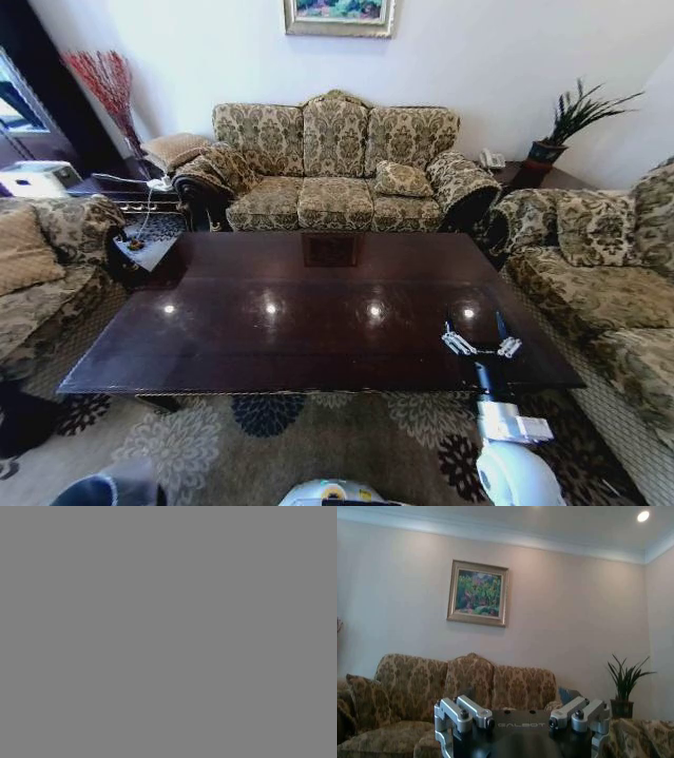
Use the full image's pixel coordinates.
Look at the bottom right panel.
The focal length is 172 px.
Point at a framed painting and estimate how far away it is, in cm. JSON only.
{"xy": [477, 593], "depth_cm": 237.7}
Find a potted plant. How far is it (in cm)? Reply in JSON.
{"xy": [625, 685], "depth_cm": 213.4}
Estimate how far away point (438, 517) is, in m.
2.452
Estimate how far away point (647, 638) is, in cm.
252.6
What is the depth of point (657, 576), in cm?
250.6
